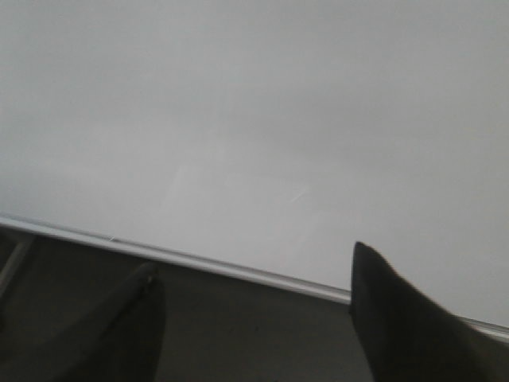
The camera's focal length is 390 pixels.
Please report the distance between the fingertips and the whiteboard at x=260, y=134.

I estimate 0.25 metres.

